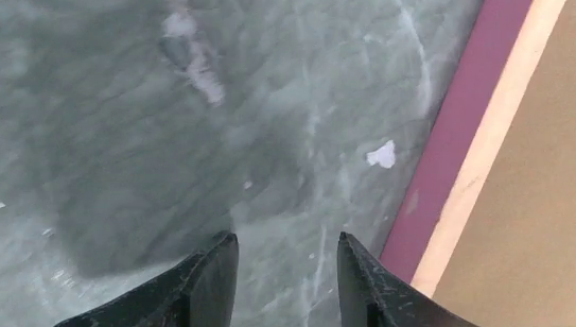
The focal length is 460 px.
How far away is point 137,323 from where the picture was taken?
75 mm

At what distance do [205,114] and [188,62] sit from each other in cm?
1.5

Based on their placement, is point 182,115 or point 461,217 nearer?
point 182,115

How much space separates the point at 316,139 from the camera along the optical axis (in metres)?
0.151

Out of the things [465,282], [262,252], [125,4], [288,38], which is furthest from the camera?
[465,282]

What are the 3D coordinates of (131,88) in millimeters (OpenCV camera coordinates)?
(-41, -19, 122)

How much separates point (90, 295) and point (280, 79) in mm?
86

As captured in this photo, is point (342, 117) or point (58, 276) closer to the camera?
point (58, 276)

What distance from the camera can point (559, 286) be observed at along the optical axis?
0.256 metres

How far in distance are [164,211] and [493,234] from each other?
0.503 feet

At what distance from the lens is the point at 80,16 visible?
4.37 inches

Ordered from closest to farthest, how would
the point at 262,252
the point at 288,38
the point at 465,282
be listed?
the point at 288,38
the point at 262,252
the point at 465,282

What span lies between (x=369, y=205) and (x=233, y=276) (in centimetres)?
6.2

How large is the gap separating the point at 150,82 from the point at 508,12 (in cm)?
11.7

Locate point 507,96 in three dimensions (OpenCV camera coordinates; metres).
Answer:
(0.075, -0.023, 0.155)

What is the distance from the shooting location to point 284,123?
144 mm

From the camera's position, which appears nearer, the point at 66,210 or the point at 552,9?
the point at 66,210

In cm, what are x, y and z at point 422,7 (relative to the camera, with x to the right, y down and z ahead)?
(4.4, -5.0, 15.0)

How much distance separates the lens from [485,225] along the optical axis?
8.09 inches

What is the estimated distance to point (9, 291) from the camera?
0.417 feet

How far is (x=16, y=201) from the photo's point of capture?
0.392ft

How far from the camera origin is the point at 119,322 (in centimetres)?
7.6

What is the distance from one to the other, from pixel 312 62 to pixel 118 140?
6.0cm
